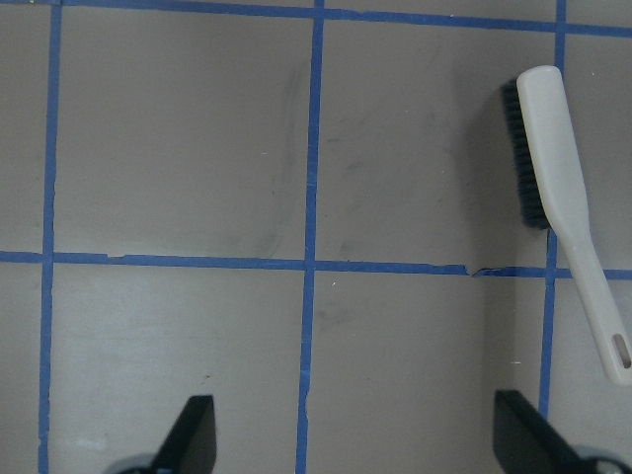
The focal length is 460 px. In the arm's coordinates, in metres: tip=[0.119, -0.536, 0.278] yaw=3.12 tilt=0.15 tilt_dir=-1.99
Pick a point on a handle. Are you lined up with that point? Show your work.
Handle: pixel (608, 333)
Going straight down, the gripper lands at: (316, 310)
Offset right in the picture ~ 0.230 m
Offset up in the picture ~ -0.015 m
Picture right, in the arm's axes = (cos(yaw), sin(yaw)) = (cos(3.12), sin(3.12)) = (-1.000, 0.022)
Picture up, in the arm's axes = (-sin(yaw), cos(yaw)) = (-0.022, -1.000)
Move = offset right * picture right + offset up * picture up = 0.230 * (-1.000, 0.022) + (-0.015) * (-0.022, -1.000) = (-0.230, 0.020) m
New position = tip + move = (0.119, -0.536) + (-0.230, 0.020) = (-0.111, -0.516) m
Length of the move = sqrt((-0.230)**2 + 0.020**2) = 0.231 m
Lined up (within 0.02 m)? 0.231 >= 0.02, so no
